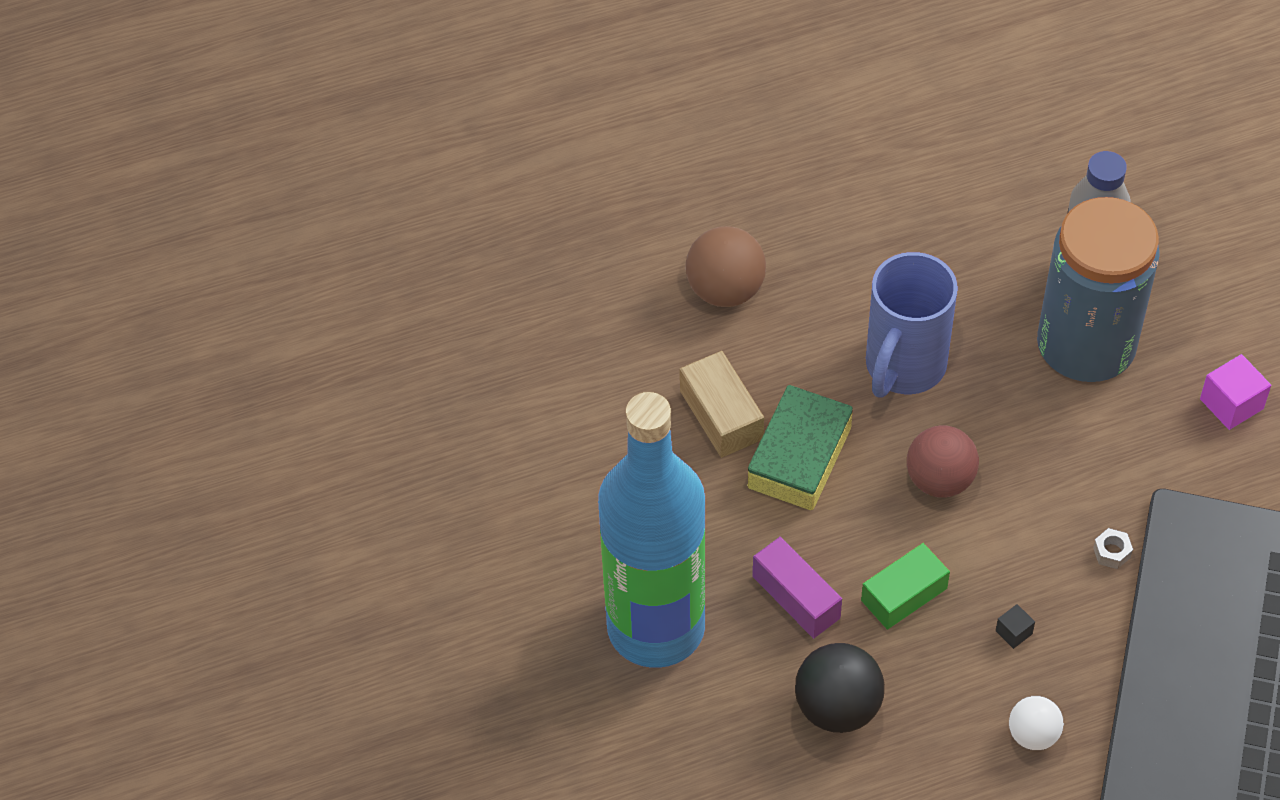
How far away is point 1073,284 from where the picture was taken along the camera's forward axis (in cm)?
201.7

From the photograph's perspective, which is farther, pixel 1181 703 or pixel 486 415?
pixel 486 415

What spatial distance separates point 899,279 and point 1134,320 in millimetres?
189

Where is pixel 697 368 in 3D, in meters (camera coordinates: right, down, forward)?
(0.046, -0.025, 2.092)

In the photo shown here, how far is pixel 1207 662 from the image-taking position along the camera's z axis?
77.25 inches

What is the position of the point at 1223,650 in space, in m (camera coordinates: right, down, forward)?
(0.442, 0.190, 1.967)

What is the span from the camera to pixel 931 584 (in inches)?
78.23

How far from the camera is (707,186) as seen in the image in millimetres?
2238

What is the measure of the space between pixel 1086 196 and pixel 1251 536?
29.9 centimetres

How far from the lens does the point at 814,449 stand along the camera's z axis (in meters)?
2.052

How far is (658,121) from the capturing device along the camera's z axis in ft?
7.477

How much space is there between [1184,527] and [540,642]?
51.0cm

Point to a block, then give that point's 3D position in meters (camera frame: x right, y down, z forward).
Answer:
(1015, 626), at (0.285, 0.172, 1.973)

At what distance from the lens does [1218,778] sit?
191.0cm

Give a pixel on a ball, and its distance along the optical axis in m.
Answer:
[839,687], 1.901 m

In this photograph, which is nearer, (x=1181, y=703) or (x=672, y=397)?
(x=1181, y=703)

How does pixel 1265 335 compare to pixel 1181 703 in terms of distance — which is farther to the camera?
pixel 1265 335

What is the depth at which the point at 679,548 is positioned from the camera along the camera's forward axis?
1.843 m

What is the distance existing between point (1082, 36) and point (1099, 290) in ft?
1.304
